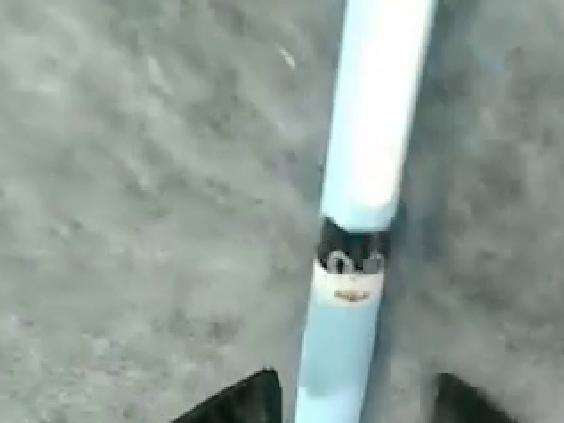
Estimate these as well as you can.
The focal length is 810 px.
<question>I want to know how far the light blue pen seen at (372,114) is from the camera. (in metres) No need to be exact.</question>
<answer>0.11m</answer>
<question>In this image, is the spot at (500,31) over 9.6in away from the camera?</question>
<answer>no</answer>
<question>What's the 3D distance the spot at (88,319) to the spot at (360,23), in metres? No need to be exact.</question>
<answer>0.07m</answer>
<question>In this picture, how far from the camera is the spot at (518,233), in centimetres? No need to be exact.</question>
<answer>12cm</answer>
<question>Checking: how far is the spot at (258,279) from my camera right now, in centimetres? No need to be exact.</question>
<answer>13cm</answer>
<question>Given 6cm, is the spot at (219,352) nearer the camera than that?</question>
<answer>no</answer>
